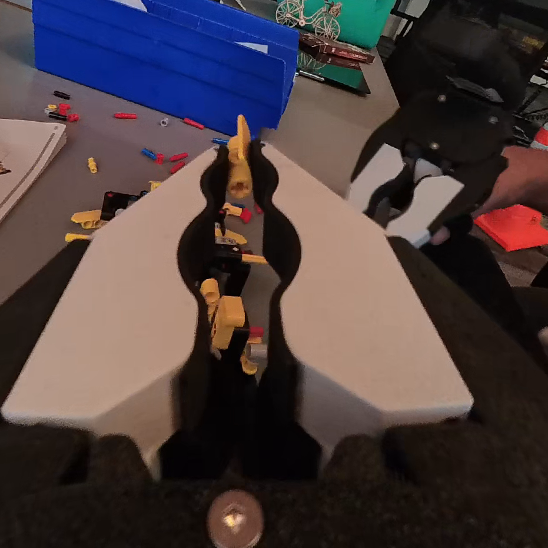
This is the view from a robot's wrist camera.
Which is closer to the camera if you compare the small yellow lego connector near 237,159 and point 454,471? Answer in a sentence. In this photo, of the small yellow lego connector near 237,159 and point 454,471, the one closer to the camera is point 454,471.
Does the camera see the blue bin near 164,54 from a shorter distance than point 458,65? nope
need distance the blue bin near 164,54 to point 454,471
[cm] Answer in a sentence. The blue bin near 164,54 and point 454,471 are 48.9 cm apart.
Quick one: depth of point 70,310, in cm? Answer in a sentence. The estimated depth of point 70,310 from the camera is 7.9 cm.
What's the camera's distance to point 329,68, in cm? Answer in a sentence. Point 329,68 has a depth from the camera of 96.1 cm.
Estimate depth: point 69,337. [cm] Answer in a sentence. From where the picture was taken, point 69,337 is about 7.5 cm away.
